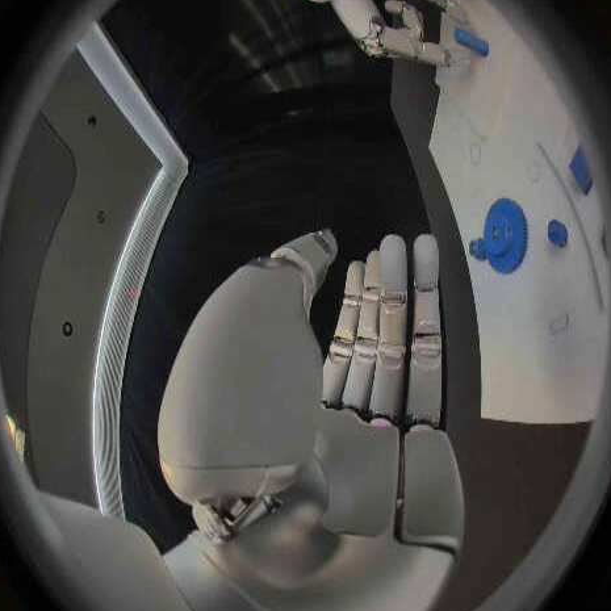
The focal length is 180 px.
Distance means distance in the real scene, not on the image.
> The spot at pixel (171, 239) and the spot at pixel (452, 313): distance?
1519mm
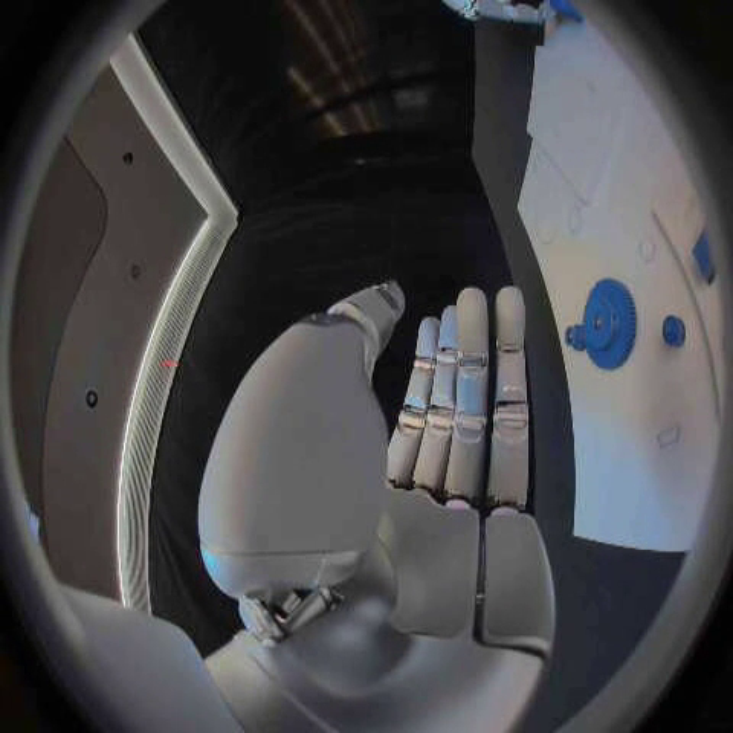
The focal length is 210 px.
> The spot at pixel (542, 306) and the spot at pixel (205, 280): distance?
1761mm
